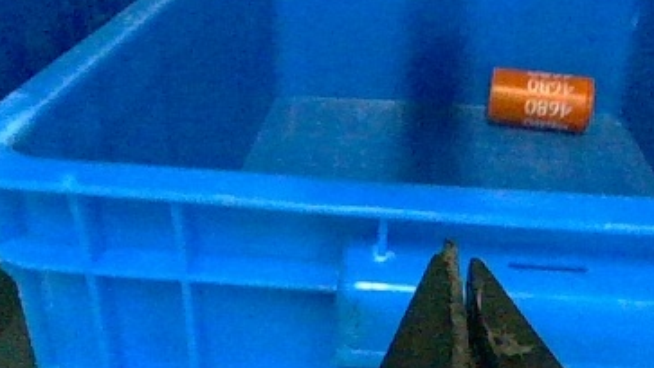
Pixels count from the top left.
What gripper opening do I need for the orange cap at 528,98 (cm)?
4.2 cm
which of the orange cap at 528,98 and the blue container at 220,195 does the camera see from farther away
the orange cap
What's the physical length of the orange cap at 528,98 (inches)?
3.1 in
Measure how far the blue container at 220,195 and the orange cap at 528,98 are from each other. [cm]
41.8 cm
